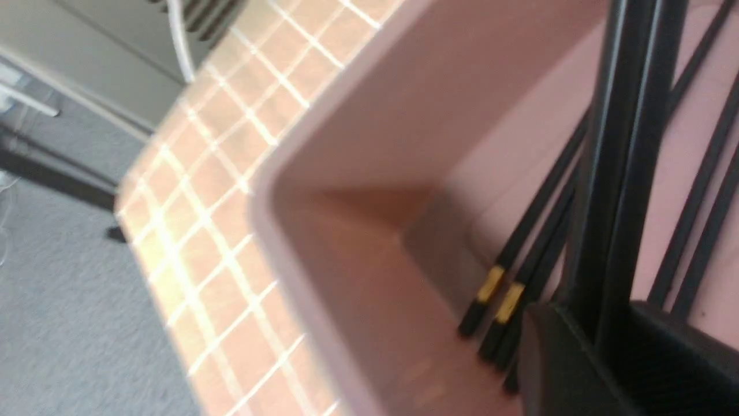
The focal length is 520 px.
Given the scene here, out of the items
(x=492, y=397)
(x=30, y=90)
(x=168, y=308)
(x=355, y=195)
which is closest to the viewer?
(x=492, y=397)

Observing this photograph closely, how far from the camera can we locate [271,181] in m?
0.28

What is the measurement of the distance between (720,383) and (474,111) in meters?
0.25

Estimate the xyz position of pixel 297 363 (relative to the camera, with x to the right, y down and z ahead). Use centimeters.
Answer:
(-5.5, 9.6, 34.6)

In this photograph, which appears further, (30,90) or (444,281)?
(30,90)

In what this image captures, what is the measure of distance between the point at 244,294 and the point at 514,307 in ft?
0.69

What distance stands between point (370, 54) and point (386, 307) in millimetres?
129

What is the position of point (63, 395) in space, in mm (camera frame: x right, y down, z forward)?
(-963, 541, 1598)

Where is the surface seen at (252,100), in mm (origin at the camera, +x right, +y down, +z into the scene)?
(-115, -104, 469)

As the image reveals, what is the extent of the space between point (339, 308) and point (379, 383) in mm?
42

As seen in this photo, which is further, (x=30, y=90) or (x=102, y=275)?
(x=30, y=90)

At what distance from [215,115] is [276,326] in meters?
0.23

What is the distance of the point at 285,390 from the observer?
34.3 cm

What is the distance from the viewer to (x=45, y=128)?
219.9 centimetres

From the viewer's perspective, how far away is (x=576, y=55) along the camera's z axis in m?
0.32

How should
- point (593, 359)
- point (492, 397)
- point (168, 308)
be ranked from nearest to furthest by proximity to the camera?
point (593, 359)
point (492, 397)
point (168, 308)

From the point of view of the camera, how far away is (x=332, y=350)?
0.22 meters

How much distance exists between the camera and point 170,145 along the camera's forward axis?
0.52 metres

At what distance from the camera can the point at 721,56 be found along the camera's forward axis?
27.0 centimetres

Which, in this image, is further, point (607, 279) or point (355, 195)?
point (355, 195)

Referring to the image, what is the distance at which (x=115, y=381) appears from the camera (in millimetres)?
1484

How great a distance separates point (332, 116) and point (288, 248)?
0.235ft

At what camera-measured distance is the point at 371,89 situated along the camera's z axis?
0.27m
